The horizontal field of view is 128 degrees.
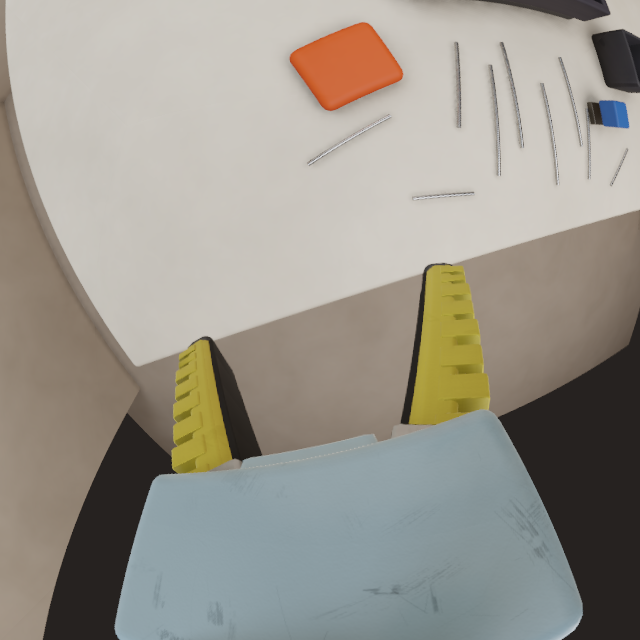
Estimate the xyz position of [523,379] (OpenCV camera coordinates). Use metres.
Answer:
(1.415, 0.414, 1.618)

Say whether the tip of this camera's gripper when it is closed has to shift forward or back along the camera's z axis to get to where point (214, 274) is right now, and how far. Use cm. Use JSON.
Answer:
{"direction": "forward", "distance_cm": 26.8}

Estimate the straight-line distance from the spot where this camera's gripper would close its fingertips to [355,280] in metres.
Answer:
0.294

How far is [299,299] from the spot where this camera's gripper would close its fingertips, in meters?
0.299

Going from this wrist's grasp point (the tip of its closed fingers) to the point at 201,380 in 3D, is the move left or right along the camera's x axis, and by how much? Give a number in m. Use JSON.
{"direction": "left", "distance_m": 0.047}

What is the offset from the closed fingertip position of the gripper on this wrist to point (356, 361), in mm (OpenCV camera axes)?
(186, 209, 1306)

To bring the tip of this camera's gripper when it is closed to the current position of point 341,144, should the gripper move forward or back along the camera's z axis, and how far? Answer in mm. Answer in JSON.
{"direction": "forward", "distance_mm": 179}

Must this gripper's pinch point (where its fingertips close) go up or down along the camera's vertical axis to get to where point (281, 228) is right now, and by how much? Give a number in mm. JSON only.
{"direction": "up", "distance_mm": 129}

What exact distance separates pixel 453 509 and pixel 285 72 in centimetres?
42.2

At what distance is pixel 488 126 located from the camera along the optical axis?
0.301 meters

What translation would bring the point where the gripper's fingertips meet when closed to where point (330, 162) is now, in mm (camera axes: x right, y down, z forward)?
(14, -208, 195)

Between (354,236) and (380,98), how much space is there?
7.88 inches

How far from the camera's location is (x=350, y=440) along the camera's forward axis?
0.056 metres

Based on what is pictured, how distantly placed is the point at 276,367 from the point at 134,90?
1.324m

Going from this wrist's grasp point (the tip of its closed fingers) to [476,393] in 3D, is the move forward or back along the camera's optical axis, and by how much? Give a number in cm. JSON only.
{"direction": "back", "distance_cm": 8.1}

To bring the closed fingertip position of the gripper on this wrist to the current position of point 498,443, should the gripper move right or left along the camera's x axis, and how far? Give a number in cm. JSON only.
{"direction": "right", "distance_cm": 3.0}

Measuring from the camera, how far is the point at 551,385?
1.693 metres

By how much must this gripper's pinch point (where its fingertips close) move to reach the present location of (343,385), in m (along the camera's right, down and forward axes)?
(0.128, 0.353, 1.388)

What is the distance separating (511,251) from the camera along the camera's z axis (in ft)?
3.800

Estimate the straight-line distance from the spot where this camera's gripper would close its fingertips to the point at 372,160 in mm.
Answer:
297
